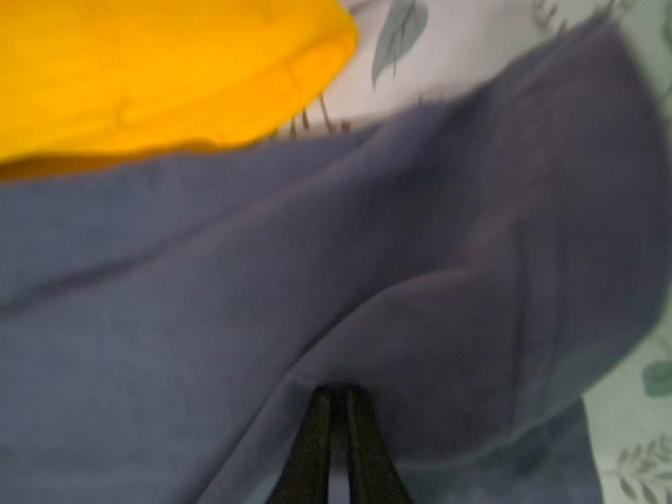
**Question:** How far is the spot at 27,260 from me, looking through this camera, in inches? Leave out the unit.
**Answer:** 4.1

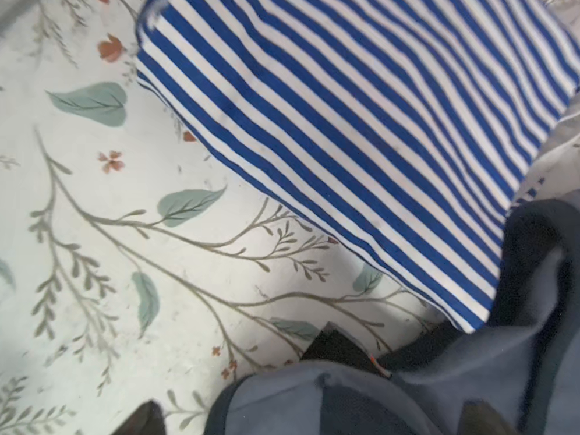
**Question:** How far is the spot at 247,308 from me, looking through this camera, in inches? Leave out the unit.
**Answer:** 7.4

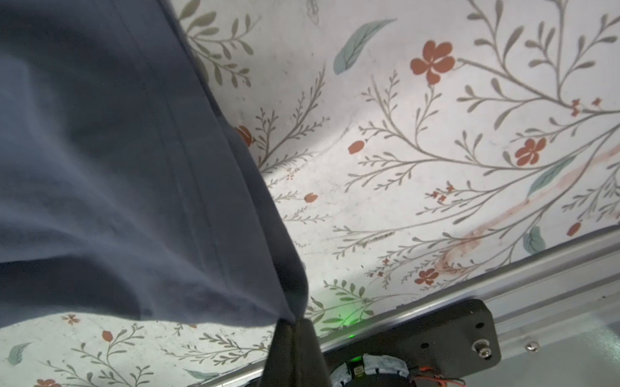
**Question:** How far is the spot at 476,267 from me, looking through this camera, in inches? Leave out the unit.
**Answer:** 7.7

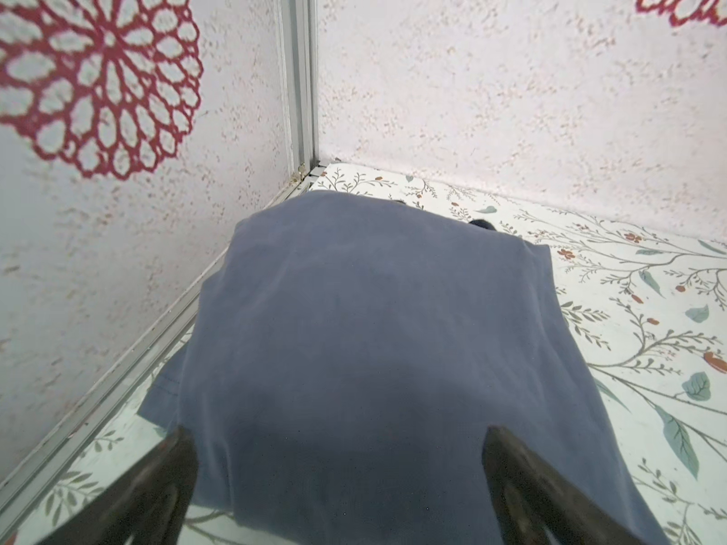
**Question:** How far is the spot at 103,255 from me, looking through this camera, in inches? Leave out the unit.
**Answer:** 9.2

